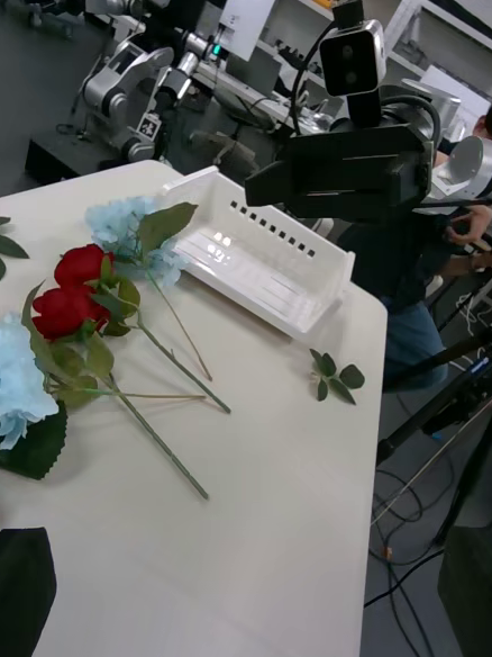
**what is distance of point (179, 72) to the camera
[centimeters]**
195.6 cm

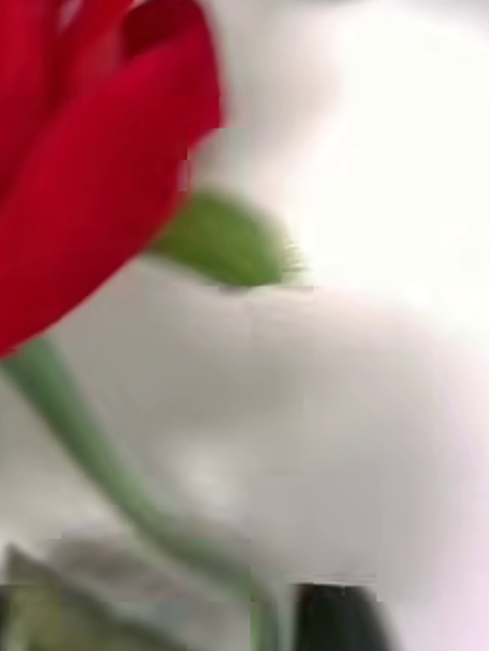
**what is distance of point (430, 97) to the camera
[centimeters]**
12.3 cm

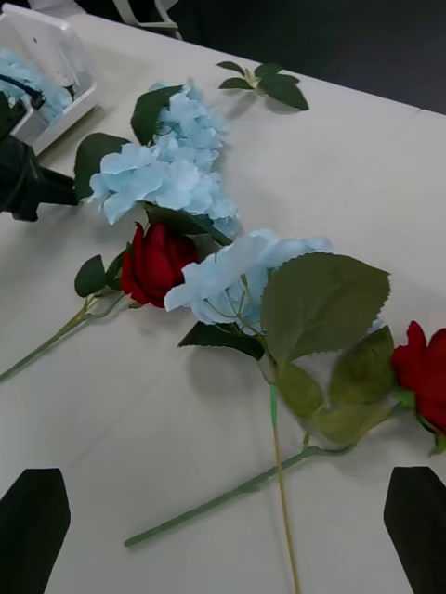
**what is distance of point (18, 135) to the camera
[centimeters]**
56.1 cm

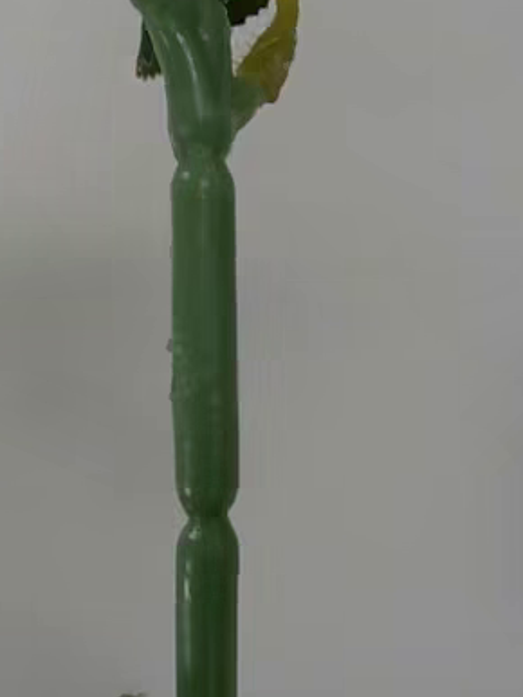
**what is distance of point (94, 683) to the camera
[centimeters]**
31.6 cm

